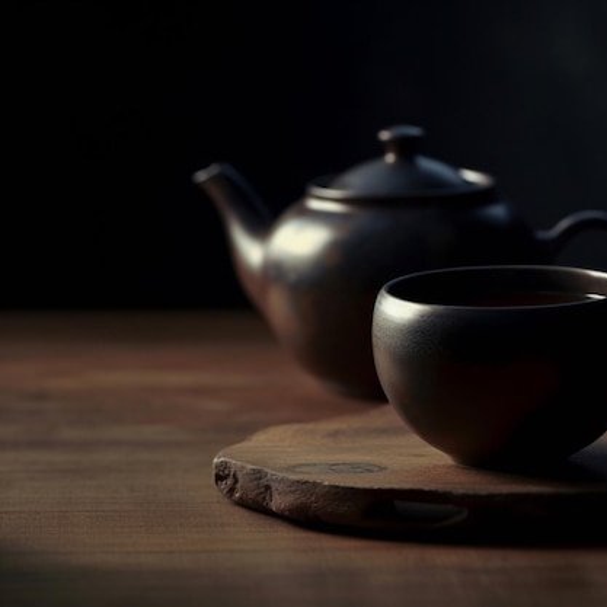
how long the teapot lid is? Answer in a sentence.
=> I'd guess 7.0 cm.
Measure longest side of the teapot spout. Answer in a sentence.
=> It measures roughly 6.2 cm.
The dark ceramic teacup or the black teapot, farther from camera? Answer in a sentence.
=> That would be the black teapot.
